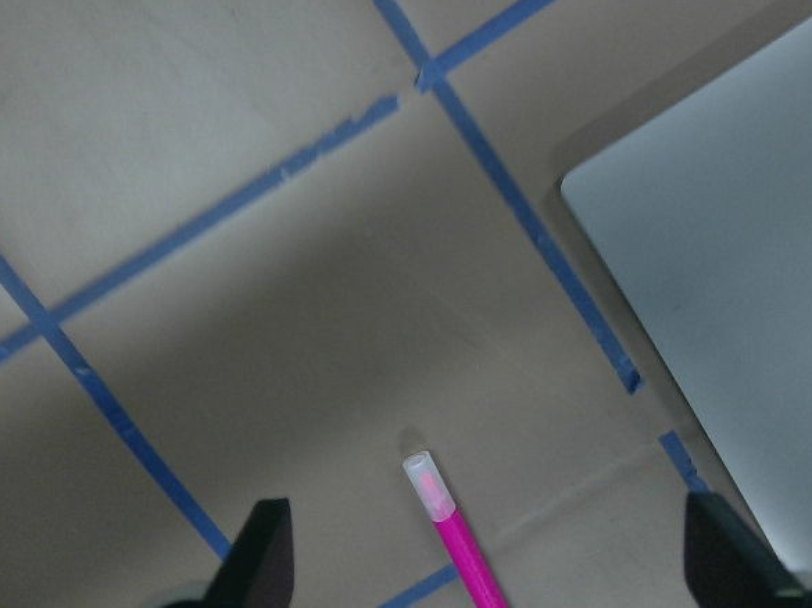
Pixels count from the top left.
| the notebook near x=736, y=261 side relative to gripper (left/right) | right |
| the notebook near x=736, y=261 offset from the fingertips along pointing direction | 16.7 centimetres |
